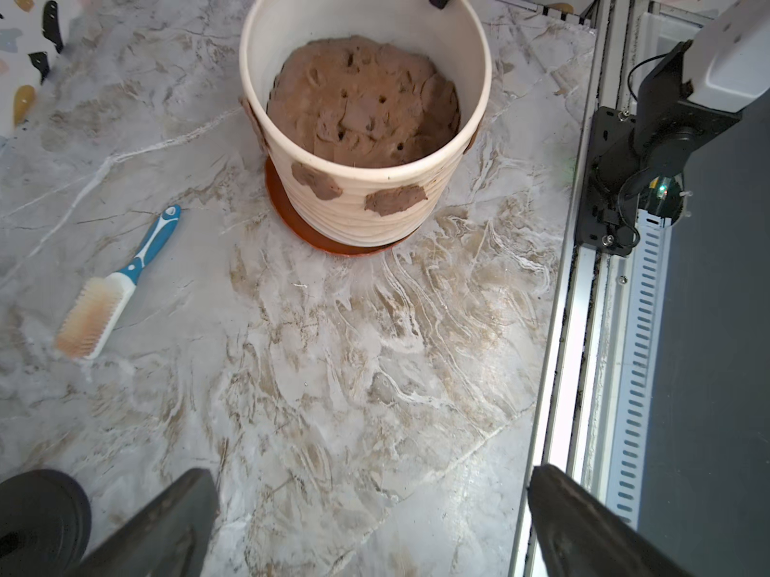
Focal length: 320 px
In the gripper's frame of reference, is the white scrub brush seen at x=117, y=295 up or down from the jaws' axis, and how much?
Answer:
down: 6.9cm
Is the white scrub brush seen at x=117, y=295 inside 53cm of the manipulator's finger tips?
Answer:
yes
